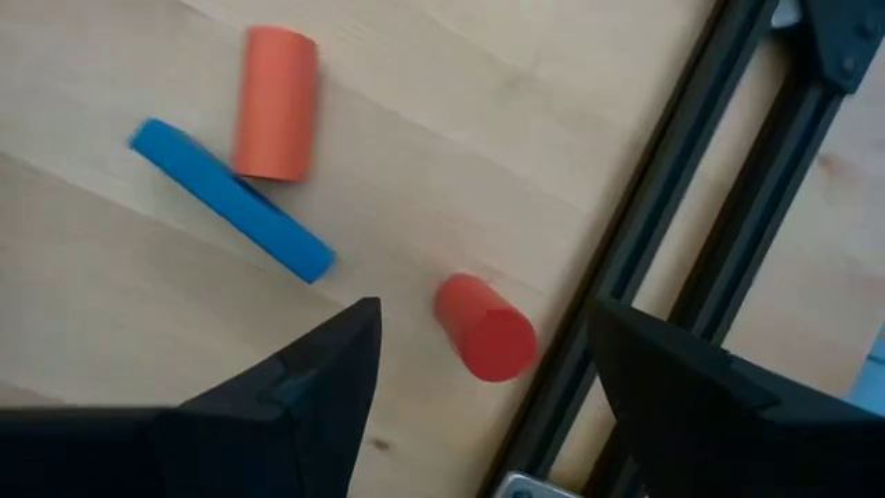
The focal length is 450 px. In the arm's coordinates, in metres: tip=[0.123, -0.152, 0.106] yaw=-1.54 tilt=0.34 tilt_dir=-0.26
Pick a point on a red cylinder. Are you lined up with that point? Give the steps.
Red cylinder: pixel (486, 328)
Where the gripper would land: (440, 278)
Error right in the picture ≈ 0.012 m
Error up in the picture ≈ -0.013 m
Picture right, in the arm's axes = (cos(yaw), sin(yaw)) = (cos(-1.54), sin(-1.54)) = (0.031, -1.000)
Picture up, in the arm's axes = (-sin(yaw), cos(yaw)) = (1.000, 0.031)
Move = error right * picture right + error up * picture up = 0.012 * (0.031, -1.000) + (-0.013) * (1.000, 0.031) = (-0.013, -0.012) m
Goal = tip + move = (0.123, -0.152) + (-0.013, -0.012) = (0.110, -0.164) m
Distance to move = sqrt((-0.013)^2 + (-0.012)^2) = 0.018 m
Lined up (within 0.02 m)? 0.018 < 0.02, so yes
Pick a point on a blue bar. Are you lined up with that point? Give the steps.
Blue bar: pixel (231, 201)
Where the gripper would land: (440, 278)
Error right in the picture ≈ -0.088 m
Error up in the picture ≈ 0.035 m
Picture right, in the arm's axes = (cos(yaw), sin(yaw)) = (cos(-1.54), sin(-1.54)) = (0.031, -1.000)
Picture up, in the arm's axes = (-sin(yaw), cos(yaw)) = (1.000, 0.031)
Move = error right * picture right + error up * picture up = -0.088 * (0.031, -1.000) + 0.035 * (1.000, 0.031) = (0.032, 0.089) m
Goal = tip + move = (0.123, -0.152) + (0.032, 0.089) = (0.155, -0.063) m
Distance to move = sqrt(0.032^2 + 0.089^2) = 0.095 m
Lined up (within 0.02 m)? 0.095 >= 0.02, so no
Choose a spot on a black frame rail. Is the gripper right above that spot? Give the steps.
Black frame rail: pixel (737, 238)
Where the gripper would land: (440, 278)
Error right in the picture ≈ 0.151 m
Error up in the picture ≈ 0.020 m
Picture right, in the arm's axes = (cos(yaw), sin(yaw)) = (cos(-1.54), sin(-1.54)) = (0.031, -1.000)
Picture up, in the arm's axes = (-sin(yaw), cos(yaw)) = (1.000, 0.031)
Move = error right * picture right + error up * picture up = 0.151 * (0.031, -1.000) + 0.020 * (1.000, 0.031) = (0.025, -0.150) m
Goal = tip + move = (0.123, -0.152) + (0.025, -0.150) = (0.148, -0.302) m
Distance to move = sqrt(0.025^2 + (-0.150)^2) = 0.152 m
Lined up (within 0.02 m)? 0.152 >= 0.02, so no
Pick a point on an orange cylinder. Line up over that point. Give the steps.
Orange cylinder: pixel (274, 103)
Where the gripper would land: (440, 278)
Error right in the picture ≈ -0.071 m
Error up in the picture ≈ 0.075 m
Picture right, in the arm's axes = (cos(yaw), sin(yaw)) = (cos(-1.54), sin(-1.54)) = (0.031, -1.000)
Picture up, in the arm's axes = (-sin(yaw), cos(yaw)) = (1.000, 0.031)
Move = error right * picture right + error up * picture up = -0.071 * (0.031, -1.000) + 0.075 * (1.000, 0.031) = (0.073, 0.073) m
Goal = tip + move = (0.123, -0.152) + (0.073, 0.073) = (0.196, -0.079) m
Distance to move = sqrt(0.073^2 + 0.073^2) = 0.103 m
Lined up before the move (within 0.02 m)? 0.103 >= 0.02, so no
